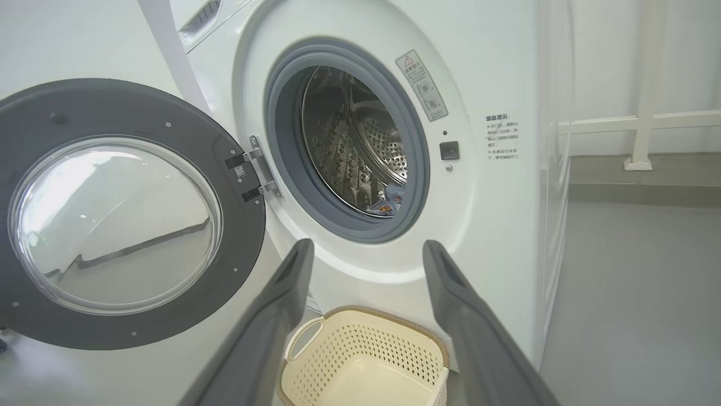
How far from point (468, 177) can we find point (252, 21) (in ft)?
1.27

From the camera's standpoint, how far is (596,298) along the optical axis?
2.074 feet

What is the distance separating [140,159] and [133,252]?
159 millimetres

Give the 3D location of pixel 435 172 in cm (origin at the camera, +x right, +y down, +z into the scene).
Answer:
(9.8, -7.2, 37.0)

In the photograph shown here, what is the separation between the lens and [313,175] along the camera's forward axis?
624 millimetres

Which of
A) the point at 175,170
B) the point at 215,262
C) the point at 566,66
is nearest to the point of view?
the point at 566,66

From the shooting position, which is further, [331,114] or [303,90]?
[331,114]

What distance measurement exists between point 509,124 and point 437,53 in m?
0.10

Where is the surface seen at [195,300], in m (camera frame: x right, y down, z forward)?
(-0.330, 0.147, 0.544)

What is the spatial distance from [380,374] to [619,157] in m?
1.17

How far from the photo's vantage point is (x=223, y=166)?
0.54 metres

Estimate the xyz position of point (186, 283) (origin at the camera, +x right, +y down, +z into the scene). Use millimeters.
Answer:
(-339, 110, 528)

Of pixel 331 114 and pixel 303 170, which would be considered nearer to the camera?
pixel 303 170

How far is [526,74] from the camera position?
244 millimetres

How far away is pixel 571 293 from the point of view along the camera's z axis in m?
0.67

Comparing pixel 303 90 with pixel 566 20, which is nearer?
pixel 566 20

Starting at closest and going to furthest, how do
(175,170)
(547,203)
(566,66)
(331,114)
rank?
(547,203) < (566,66) < (175,170) < (331,114)

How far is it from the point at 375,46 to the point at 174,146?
1.268 feet

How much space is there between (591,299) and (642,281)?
0.14 m

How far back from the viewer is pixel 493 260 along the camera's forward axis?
363mm

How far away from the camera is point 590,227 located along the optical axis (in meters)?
0.85

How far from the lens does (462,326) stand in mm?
74

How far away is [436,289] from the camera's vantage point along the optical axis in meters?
0.09
